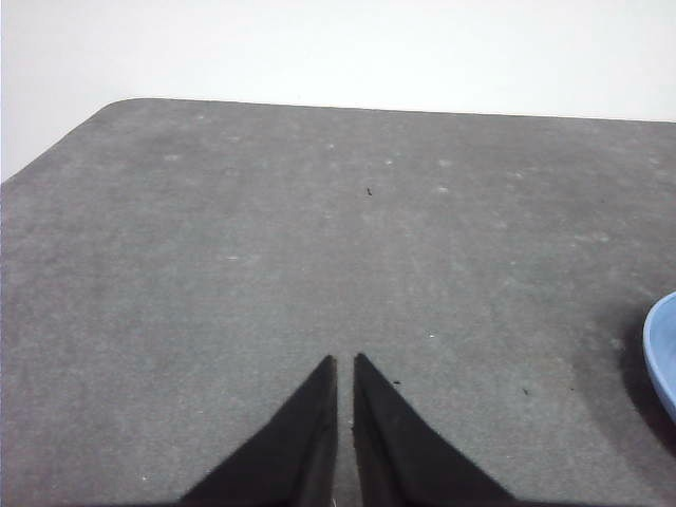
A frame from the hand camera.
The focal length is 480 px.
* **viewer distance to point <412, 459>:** 7.5cm
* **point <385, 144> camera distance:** 60.2cm
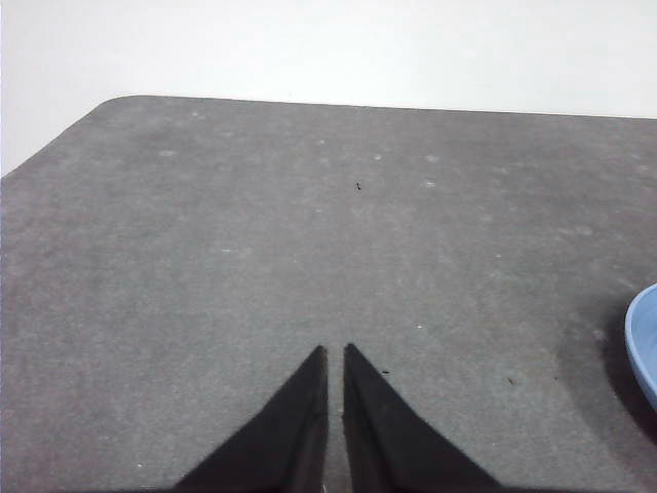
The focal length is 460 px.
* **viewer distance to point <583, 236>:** 42.1cm
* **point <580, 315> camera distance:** 32.8cm
